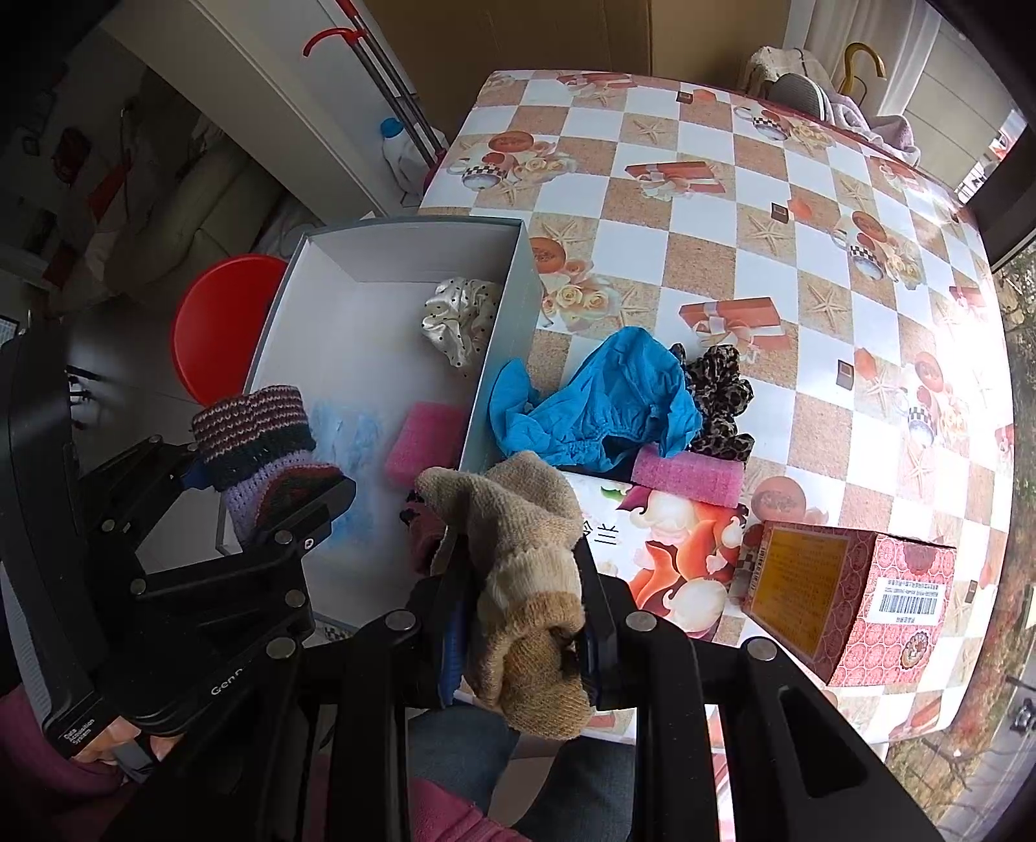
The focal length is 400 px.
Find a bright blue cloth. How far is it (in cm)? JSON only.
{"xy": [627, 396], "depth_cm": 24.3}
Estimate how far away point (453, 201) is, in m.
0.366
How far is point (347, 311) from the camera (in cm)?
36.7
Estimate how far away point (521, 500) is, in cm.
9.9
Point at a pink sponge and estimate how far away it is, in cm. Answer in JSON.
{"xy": [688, 475], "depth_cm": 22.5}
